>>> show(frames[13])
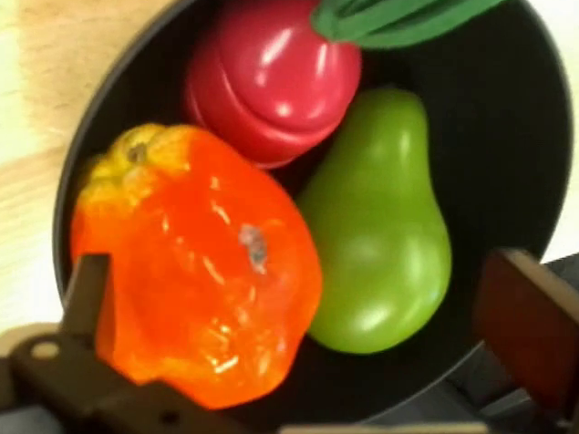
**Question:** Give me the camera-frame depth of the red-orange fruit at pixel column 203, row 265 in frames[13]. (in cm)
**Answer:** 17.3 cm.

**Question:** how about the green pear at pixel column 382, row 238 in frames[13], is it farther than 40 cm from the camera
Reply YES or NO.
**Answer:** NO.

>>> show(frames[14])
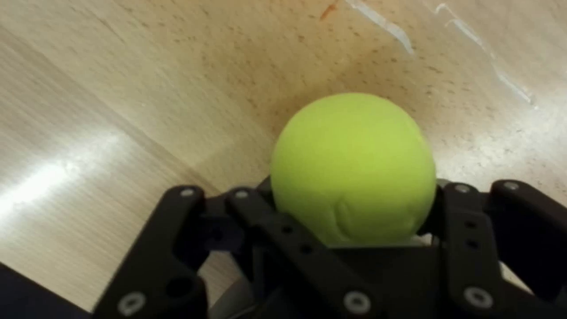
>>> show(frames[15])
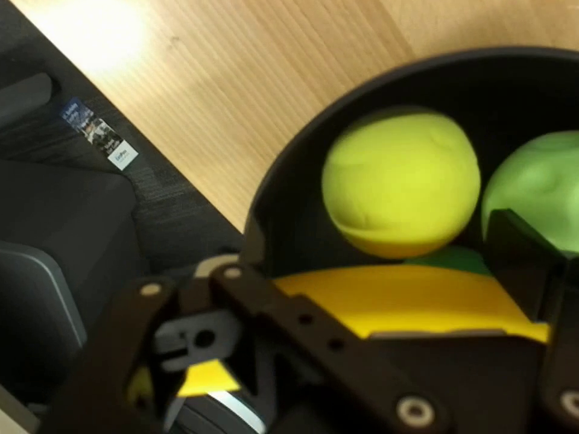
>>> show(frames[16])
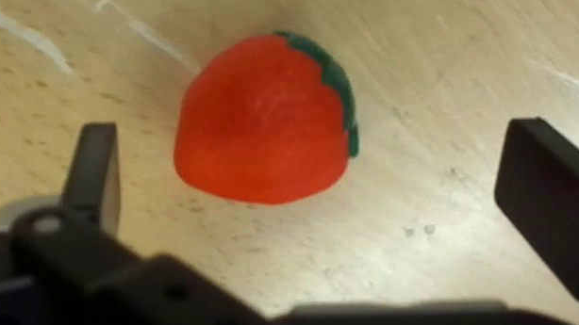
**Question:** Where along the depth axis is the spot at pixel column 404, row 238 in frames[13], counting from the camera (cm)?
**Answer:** 24.3 cm.

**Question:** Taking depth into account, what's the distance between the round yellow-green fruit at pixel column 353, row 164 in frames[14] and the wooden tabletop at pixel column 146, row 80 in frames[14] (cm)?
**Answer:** 11.6 cm.

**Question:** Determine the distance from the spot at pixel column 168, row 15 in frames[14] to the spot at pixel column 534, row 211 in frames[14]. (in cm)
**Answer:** 16.9 cm.

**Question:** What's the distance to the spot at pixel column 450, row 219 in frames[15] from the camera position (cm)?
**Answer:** 15.7 cm.

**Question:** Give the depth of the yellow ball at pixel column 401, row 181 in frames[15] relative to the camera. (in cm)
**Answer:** 15.3 cm.

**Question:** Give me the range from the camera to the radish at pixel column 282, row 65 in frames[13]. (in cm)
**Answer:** 20.1 cm.

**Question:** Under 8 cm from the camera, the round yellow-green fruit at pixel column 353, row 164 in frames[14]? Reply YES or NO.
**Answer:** NO.

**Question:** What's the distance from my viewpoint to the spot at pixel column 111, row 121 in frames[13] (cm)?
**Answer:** 22.0 cm.

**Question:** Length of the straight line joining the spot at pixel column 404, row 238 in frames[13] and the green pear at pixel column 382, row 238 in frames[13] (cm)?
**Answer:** 0.8 cm.

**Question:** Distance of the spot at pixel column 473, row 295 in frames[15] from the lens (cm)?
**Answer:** 14.4 cm.

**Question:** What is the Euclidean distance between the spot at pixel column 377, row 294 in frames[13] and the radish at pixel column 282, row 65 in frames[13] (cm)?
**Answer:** 9.0 cm.

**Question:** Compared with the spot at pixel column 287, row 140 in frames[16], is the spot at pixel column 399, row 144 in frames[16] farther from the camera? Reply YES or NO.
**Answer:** YES.

